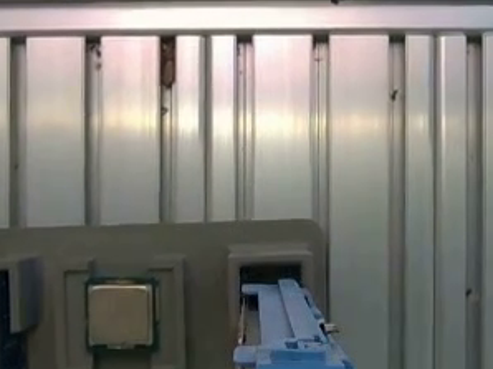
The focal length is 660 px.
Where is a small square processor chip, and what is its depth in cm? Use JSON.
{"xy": [121, 313], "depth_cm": 32.3}
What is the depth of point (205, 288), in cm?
33.3
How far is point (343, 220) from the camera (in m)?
0.342
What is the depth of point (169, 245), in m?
0.334
